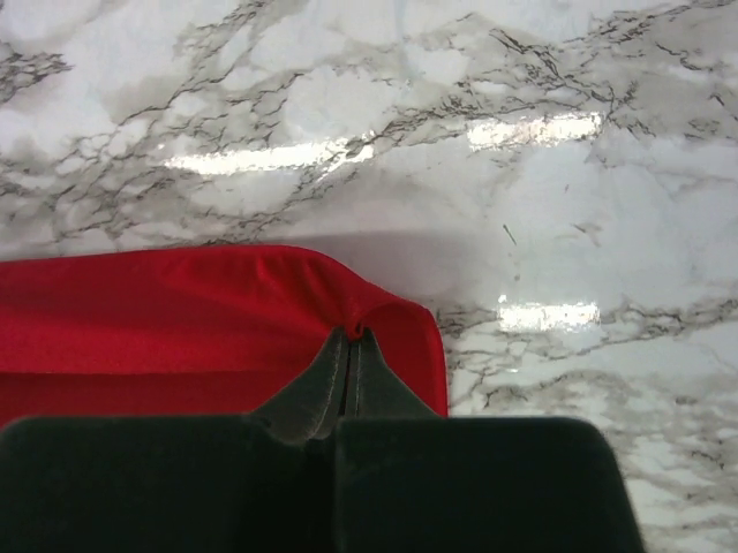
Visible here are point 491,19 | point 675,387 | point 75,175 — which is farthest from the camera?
point 75,175

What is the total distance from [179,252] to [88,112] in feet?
0.346

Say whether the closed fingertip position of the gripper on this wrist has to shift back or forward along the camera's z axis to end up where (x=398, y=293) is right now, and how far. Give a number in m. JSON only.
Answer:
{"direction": "forward", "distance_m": 0.124}

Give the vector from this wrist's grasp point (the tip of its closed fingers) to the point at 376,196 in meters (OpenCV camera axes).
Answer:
(0.009, -0.068, 0.114)

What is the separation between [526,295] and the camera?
260 mm

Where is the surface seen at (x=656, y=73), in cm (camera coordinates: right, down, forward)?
(14.3, -10.3, 22.4)

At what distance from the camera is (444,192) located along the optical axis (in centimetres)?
25.6

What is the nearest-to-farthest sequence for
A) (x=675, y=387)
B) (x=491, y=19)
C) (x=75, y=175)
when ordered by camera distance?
(x=491, y=19), (x=675, y=387), (x=75, y=175)

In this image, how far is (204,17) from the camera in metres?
0.258

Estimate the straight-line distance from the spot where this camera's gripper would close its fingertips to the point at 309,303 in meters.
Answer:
0.122

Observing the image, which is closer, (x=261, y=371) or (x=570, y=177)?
(x=570, y=177)

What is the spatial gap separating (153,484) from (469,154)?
0.243 metres

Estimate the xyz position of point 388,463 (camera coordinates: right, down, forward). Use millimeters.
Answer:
(1, 13, 32)

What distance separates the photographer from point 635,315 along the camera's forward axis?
25.1 centimetres

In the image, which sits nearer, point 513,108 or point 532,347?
point 513,108

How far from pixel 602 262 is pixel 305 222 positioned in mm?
172

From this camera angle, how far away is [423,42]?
0.788ft

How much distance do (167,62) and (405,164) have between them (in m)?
0.155

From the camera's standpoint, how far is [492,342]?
27.0cm

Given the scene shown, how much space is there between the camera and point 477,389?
0.912 feet

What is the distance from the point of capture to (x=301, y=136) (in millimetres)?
263

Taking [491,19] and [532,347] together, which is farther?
[532,347]

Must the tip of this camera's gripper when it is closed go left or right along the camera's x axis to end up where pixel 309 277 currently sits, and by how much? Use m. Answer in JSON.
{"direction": "left", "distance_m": 0.030}

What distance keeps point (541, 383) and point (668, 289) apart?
0.086 m

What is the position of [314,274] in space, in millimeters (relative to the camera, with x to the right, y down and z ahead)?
(-34, -2, 264)

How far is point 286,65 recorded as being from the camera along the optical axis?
0.256 metres

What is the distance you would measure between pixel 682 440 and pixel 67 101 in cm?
43.0
